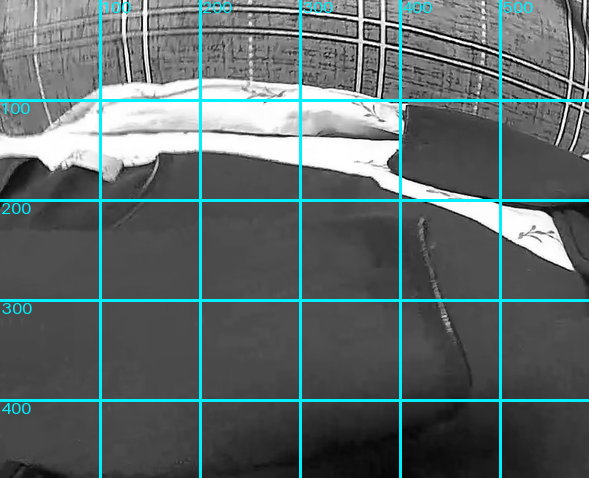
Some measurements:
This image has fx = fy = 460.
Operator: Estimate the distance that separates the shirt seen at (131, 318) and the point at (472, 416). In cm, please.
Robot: 10.0
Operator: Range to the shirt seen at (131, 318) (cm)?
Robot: 12.5
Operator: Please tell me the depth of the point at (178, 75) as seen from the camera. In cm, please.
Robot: 29.3
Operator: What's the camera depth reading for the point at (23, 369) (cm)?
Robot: 10.9
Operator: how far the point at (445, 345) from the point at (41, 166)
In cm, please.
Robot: 24.6
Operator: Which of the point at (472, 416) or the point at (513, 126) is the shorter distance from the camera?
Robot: point at (472, 416)
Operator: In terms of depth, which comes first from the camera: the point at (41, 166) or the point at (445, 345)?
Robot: point at (445, 345)
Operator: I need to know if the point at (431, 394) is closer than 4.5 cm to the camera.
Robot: Nope
